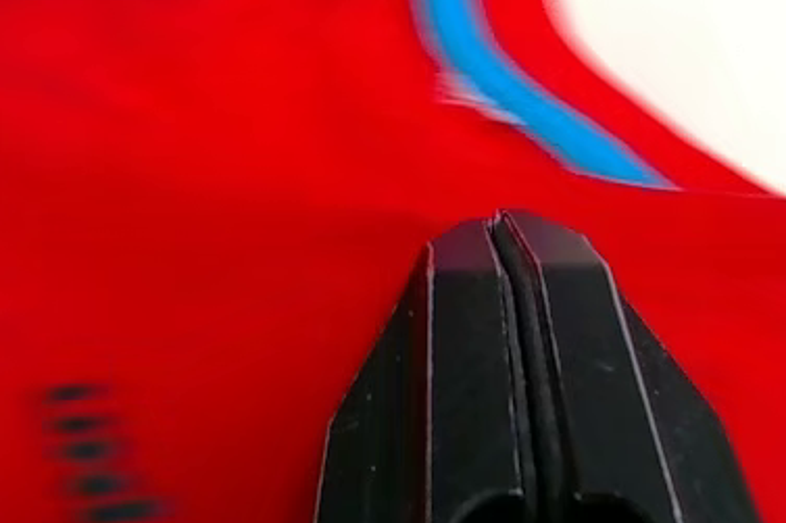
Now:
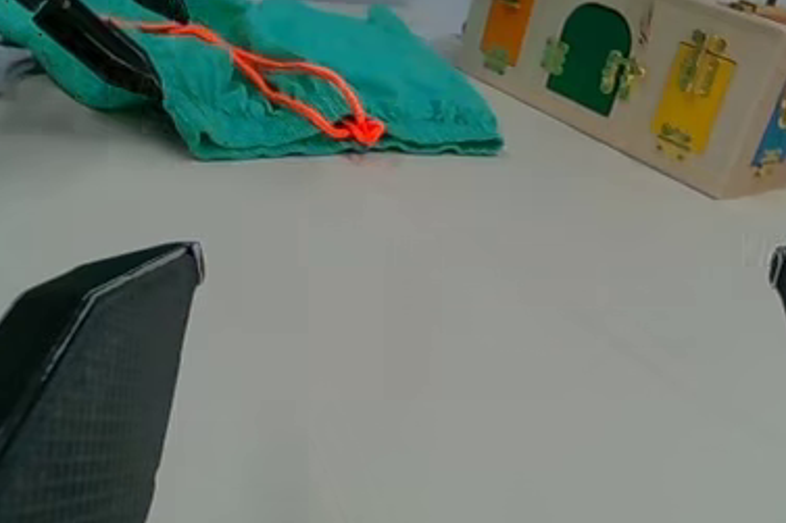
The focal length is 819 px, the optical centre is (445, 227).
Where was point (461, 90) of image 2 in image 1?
out of view
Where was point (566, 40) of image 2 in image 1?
out of view
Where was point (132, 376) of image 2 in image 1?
on the gripper
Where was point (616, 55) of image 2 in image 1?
out of view
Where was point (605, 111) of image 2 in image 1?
out of view
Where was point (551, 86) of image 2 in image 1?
out of view
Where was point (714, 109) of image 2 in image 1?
out of view
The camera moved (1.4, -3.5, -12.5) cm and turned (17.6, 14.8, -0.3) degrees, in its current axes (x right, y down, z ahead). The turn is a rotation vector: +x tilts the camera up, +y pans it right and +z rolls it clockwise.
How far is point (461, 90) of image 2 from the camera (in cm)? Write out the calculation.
Same point in image 1: out of view, so can't triangulate
Estimated depth ≈ 60.1 cm
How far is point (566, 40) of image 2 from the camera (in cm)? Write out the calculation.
Same point in image 1: out of view, so can't triangulate
Estimated depth ≈ 66.5 cm
